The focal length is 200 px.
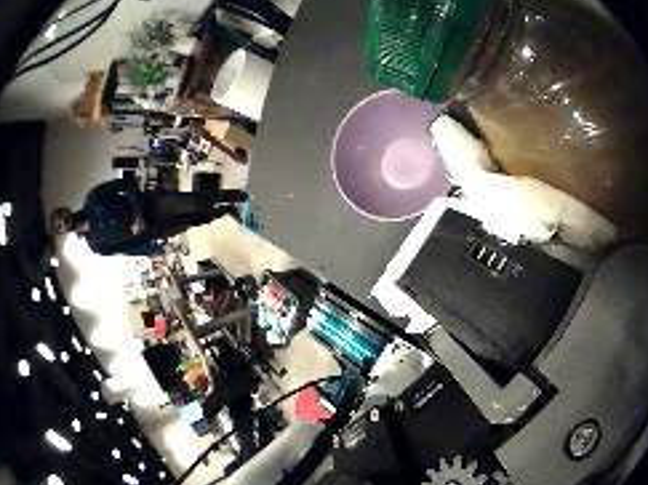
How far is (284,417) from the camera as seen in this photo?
2.94 meters

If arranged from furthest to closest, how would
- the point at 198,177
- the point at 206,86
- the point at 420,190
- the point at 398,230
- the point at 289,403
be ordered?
the point at 289,403, the point at 198,177, the point at 206,86, the point at 398,230, the point at 420,190

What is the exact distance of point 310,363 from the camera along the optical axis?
222.5 centimetres

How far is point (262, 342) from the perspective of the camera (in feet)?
9.10

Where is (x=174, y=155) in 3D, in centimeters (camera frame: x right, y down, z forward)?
(-348.8, -205.2, 391.2)

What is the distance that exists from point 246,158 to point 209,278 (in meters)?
1.97

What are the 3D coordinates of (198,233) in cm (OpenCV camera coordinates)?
(-218.8, -17.8, 324.7)

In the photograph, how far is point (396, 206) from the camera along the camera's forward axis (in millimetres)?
256

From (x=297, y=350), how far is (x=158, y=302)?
3841mm

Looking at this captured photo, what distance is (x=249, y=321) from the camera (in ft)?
8.61

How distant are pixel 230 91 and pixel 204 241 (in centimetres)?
296.7

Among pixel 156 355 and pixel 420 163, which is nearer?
pixel 420 163

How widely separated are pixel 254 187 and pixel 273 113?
20.3 centimetres

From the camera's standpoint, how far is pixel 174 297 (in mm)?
1707

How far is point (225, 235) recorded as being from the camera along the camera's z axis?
2.63 meters

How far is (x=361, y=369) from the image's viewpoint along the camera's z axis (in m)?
0.52

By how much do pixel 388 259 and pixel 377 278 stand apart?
0.04 metres

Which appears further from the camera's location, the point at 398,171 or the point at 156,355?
the point at 156,355

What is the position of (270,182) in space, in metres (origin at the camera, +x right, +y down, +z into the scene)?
(-0.133, -0.150, 0.494)

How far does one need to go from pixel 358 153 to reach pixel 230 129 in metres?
1.50

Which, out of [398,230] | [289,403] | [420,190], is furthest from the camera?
[289,403]

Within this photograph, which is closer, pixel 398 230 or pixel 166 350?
pixel 398 230

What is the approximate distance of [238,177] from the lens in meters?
2.28
